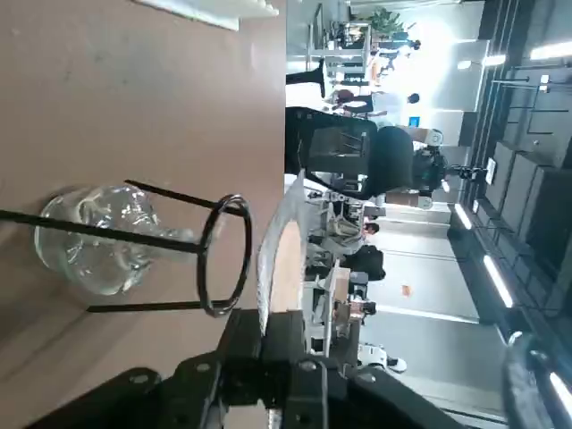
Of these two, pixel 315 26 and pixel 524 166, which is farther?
pixel 524 166

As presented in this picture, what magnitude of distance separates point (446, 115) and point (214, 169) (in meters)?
5.880

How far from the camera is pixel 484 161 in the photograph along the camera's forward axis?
5518 mm

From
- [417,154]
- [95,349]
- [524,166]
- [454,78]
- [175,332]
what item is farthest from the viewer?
[454,78]

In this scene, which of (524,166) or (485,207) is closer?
(524,166)

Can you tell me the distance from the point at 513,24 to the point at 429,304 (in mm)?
4384

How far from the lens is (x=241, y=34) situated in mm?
512

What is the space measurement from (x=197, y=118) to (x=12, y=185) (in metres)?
0.234

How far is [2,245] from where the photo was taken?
8.12 inches

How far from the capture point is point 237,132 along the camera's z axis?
0.535 meters

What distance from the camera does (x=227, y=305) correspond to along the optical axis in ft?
0.767

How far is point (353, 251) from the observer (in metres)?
4.364

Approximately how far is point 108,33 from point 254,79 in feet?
1.096

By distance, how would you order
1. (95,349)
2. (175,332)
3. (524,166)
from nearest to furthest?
(95,349) < (175,332) < (524,166)

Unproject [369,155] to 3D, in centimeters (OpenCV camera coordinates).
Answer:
(41.7, -32.7, 178.7)

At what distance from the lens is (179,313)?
0.418 metres

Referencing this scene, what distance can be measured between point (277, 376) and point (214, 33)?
0.436 meters

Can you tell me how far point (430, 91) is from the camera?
17.888ft

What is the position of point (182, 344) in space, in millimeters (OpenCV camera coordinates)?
(-133, 159, 432)

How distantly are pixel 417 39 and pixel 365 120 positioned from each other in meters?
4.397

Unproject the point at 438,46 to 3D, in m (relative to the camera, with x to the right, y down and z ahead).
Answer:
(2.328, -2.683, 5.336)

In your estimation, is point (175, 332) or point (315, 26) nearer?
point (175, 332)

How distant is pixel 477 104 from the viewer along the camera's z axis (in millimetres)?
5380
